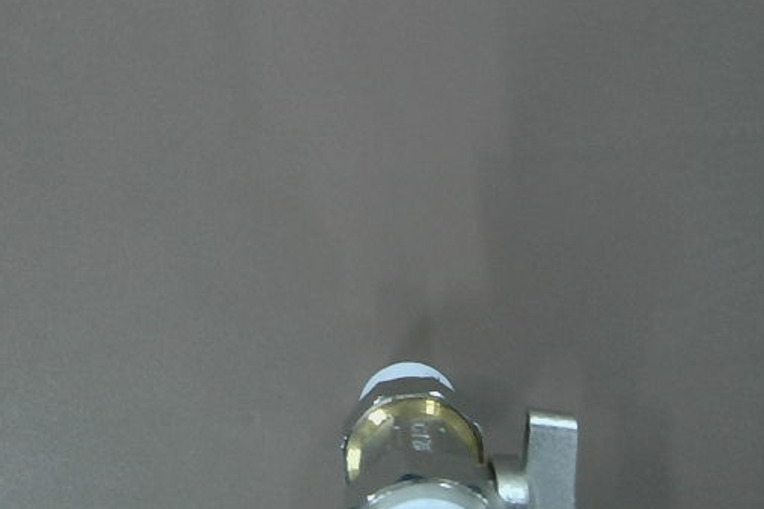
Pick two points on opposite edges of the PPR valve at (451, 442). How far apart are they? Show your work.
Real size ≈ 6.4 cm
Opposite edges: (342, 442), (576, 442)
Size in the image = 576 - 342 = 234 px
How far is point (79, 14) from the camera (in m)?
0.22
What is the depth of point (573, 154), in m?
0.23
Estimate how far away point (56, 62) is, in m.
0.22
